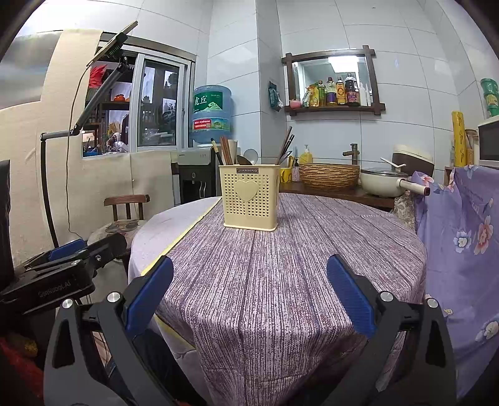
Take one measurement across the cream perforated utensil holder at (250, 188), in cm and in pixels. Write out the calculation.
Real span ≈ 13.3 cm
Edges: (222, 197), (277, 197)
Span in the image = 277 − 222 = 55 px
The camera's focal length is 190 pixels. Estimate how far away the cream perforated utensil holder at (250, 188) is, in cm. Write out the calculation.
Depth = focal length × real span ÷ span in the image = 190 × 13.3 ÷ 55 = 45.9 cm
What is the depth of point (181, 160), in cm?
115.3
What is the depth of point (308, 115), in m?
1.312
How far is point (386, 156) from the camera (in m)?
1.051
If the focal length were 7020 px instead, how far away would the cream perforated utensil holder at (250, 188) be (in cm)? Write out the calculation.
Depth = focal length × real span ÷ span in the image = 7020 × 13.3 ÷ 55 = 1697.6 cm
